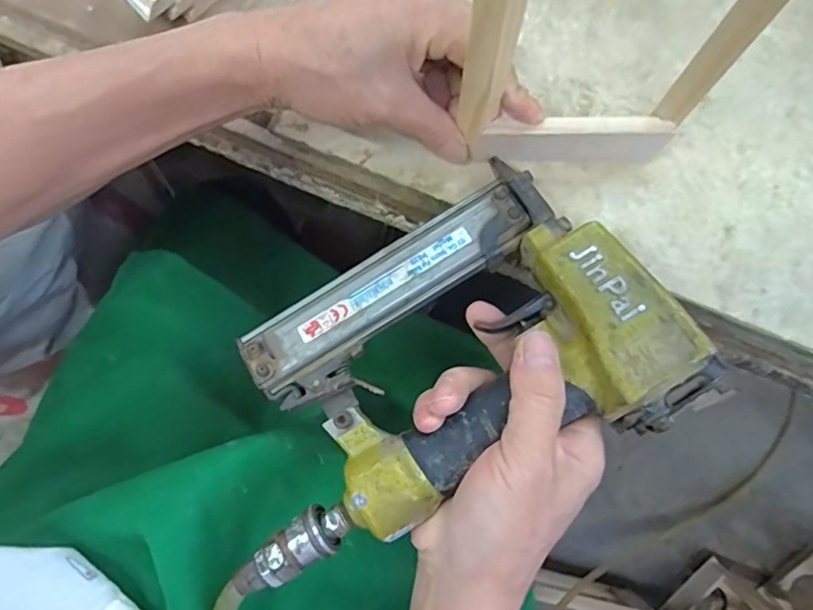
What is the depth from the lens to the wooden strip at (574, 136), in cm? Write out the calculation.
Edges: (477, 139), (669, 140)
Physical span parallel to the image plane ≈ 10.2 cm
Apparent span = √((669 - 477)² + (140 - 139)²) = 192 px
Focal length ≈ 530 px
Distance from the camera = focal length × physical span / apparent span = 530 × 10.2 / 192 = 28.2 cm
